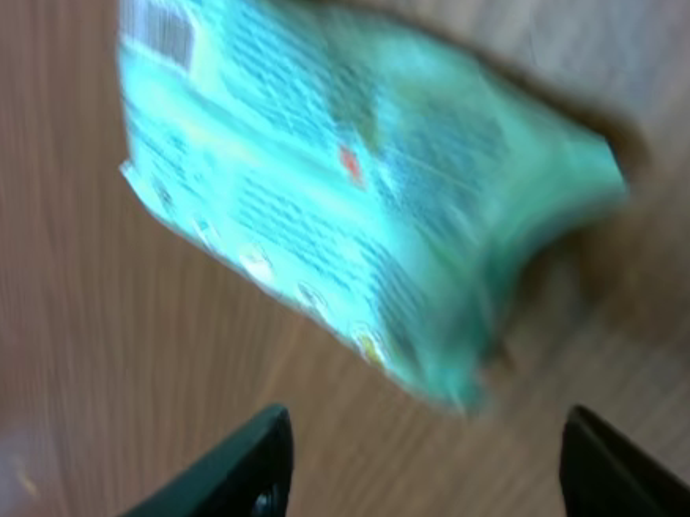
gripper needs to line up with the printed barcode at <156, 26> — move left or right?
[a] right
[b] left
b
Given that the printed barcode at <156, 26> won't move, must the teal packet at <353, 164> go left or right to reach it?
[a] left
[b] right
a
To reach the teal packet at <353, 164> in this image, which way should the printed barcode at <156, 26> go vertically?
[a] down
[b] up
a
